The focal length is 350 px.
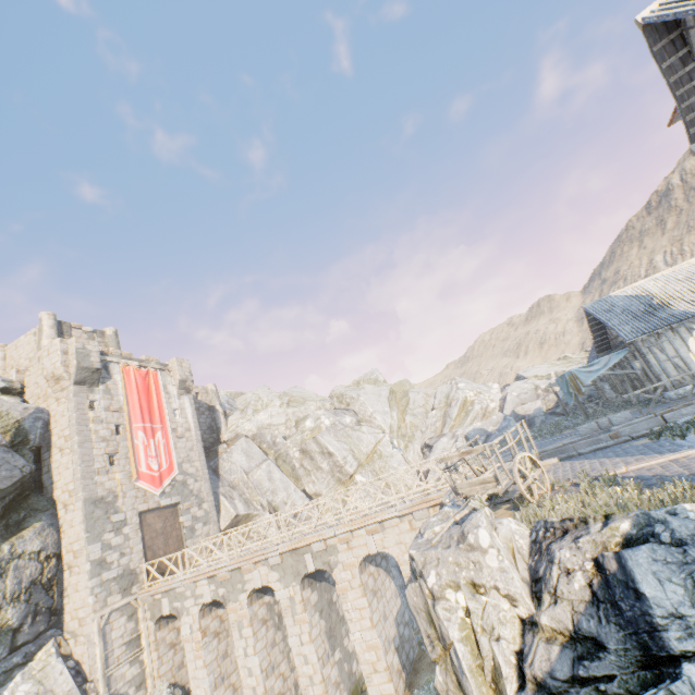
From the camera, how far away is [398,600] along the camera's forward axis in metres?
17.2

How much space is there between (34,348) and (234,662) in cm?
2522

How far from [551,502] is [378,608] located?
11.6 metres

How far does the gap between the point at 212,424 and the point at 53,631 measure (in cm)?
1801

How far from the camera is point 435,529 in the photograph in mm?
8027

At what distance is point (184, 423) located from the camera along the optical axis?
2649 centimetres

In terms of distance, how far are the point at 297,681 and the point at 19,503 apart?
16.6 m

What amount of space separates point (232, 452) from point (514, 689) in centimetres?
3002

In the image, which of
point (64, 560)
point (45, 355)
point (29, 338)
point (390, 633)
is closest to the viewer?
point (390, 633)

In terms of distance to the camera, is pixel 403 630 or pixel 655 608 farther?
pixel 403 630

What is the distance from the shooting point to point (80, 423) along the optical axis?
64.5 feet

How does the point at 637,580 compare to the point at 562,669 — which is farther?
the point at 562,669

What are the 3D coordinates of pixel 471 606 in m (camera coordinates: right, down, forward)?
(1.92, 4.03, 5.42)

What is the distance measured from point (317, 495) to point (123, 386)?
18486 mm

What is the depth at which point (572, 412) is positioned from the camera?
28734 millimetres

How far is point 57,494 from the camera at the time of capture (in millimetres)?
18908

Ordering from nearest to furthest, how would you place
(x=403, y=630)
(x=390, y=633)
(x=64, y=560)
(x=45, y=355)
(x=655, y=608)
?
(x=655, y=608) → (x=390, y=633) → (x=403, y=630) → (x=64, y=560) → (x=45, y=355)

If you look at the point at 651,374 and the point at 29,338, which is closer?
the point at 651,374

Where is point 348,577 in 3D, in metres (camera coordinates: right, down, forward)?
(0.02, 9.95, 15.02)

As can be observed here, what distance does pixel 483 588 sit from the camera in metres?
5.50

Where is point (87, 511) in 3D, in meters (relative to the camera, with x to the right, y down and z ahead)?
(-13.54, 8.56, 18.14)

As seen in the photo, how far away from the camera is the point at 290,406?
128 ft

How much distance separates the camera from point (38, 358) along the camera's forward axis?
963 inches
